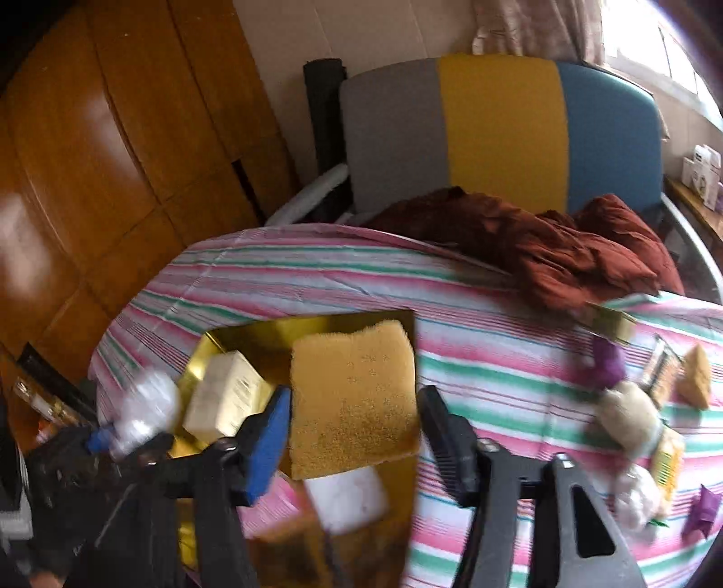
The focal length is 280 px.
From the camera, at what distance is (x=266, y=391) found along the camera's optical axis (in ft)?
1.014

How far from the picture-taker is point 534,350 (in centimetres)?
25.1

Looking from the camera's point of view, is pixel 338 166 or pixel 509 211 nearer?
pixel 509 211

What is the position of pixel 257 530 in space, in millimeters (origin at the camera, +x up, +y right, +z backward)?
(-175, -80, -166)

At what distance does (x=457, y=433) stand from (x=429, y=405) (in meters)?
0.022

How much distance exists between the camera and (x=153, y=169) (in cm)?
70.2

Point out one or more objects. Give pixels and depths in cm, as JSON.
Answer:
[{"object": "sponge", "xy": [352, 389], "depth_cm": 11.1}]

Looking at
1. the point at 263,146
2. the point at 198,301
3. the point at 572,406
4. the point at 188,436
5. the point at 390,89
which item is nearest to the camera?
the point at 572,406

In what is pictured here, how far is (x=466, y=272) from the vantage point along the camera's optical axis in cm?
35.7

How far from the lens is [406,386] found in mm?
111

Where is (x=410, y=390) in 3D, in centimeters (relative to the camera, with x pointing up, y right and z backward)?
(-3.1, 2.3, -11.1)

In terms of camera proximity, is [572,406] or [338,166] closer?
[572,406]

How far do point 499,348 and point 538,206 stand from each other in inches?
26.62

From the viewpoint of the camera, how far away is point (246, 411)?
10.89 inches

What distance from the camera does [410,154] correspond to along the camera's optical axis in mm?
788

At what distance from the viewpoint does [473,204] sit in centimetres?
35.3

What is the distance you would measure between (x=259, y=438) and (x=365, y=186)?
100.4 cm

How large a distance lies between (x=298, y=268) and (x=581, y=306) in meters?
0.434
